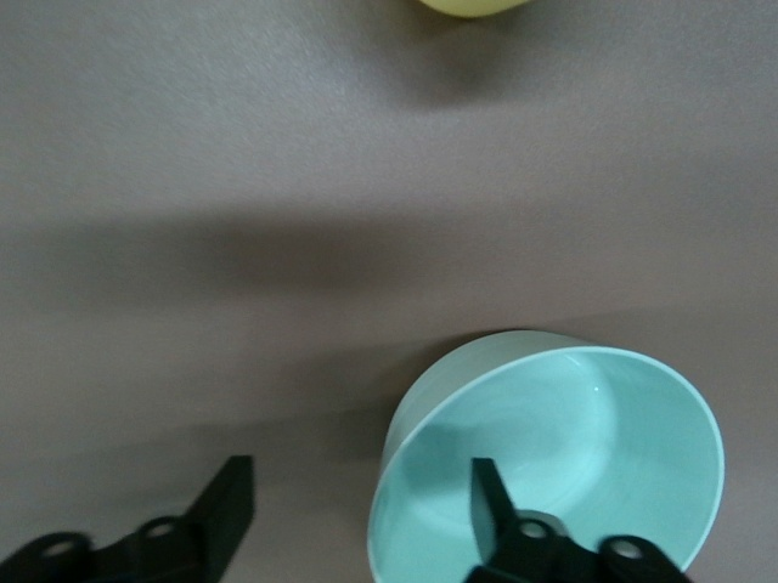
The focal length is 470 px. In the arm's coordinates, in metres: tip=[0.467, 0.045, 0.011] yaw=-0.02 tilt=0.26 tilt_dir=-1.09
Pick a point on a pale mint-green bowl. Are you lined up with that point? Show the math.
Pale mint-green bowl: pixel (601, 437)
Going straight down, the gripper lands at: (363, 474)
Gap right in the picture ≈ 0.102 m
Gap up in the picture ≈ -0.011 m (measured parallel to the ground, though from here the point appears above the landing spot)
Picture right, in the arm's axes = (cos(yaw), sin(yaw)) = (cos(-0.02), sin(-0.02)) = (1.000, -0.020)
Picture up, in the arm's axes = (-sin(yaw), cos(yaw)) = (0.020, 1.000)
Move = gap right × picture right + gap up × picture up = 0.102 × (1.000, -0.020) + (-0.011) × (0.020, 1.000) = (0.102, -0.013) m
Target = tip + move = (0.467, 0.045) + (0.102, -0.013) = (0.569, 0.032) m
Length of the move = √(0.102² + (-0.013)²) = 0.103 m
Lined up (within 0.02 m)? 0.103 ≥ 0.02, so no
